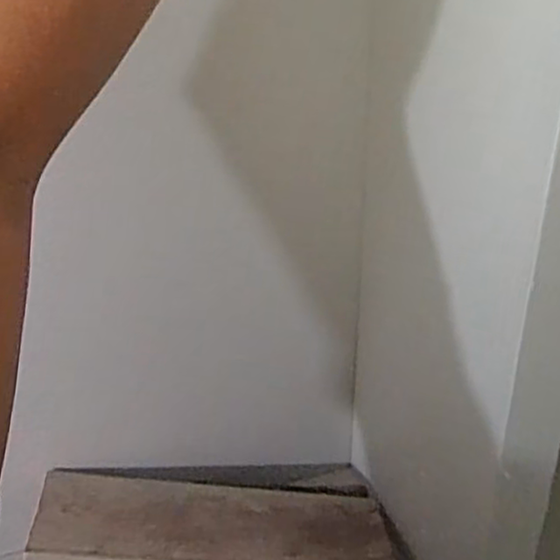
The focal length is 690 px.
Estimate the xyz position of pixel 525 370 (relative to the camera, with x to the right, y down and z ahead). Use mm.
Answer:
(116, 43, 334)

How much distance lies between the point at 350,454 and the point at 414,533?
0.104 m

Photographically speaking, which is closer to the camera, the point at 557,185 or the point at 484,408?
the point at 557,185

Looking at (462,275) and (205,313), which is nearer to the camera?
(462,275)

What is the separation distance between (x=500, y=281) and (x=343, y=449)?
27.9 centimetres

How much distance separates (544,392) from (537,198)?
104 millimetres

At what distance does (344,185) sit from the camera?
465mm

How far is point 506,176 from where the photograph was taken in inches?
12.37

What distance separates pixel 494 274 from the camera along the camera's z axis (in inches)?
13.26

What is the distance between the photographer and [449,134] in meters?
0.354

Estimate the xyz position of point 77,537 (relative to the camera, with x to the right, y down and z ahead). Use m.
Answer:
(-0.127, 0.162, 0.437)

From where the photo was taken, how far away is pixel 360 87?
0.435 meters

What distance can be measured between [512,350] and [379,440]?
0.221m

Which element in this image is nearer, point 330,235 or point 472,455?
point 472,455

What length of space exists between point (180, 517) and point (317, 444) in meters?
0.132

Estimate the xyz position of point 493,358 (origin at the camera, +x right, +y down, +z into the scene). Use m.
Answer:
(0.106, 0.039, 0.349)

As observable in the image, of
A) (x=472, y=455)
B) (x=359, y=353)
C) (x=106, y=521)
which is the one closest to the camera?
(x=472, y=455)

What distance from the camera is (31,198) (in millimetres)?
259

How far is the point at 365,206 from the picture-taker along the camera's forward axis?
470 mm

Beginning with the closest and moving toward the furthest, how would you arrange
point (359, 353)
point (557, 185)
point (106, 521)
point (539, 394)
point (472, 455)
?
point (557, 185), point (539, 394), point (472, 455), point (106, 521), point (359, 353)

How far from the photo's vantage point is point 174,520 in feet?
1.542

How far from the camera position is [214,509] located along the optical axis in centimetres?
48.7

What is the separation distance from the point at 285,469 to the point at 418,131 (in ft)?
0.999
